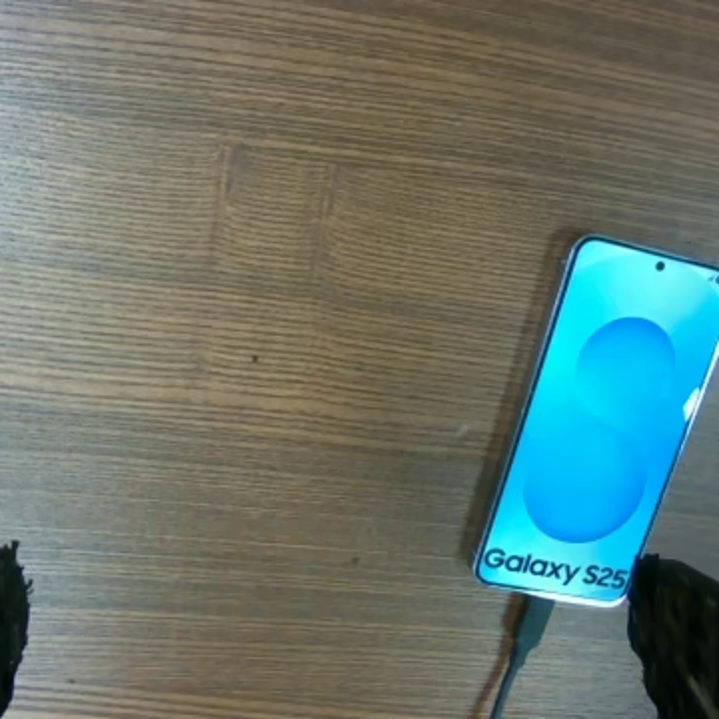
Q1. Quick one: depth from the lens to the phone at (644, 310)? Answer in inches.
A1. 9.6 in.

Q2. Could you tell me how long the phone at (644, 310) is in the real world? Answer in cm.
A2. 14.6 cm.

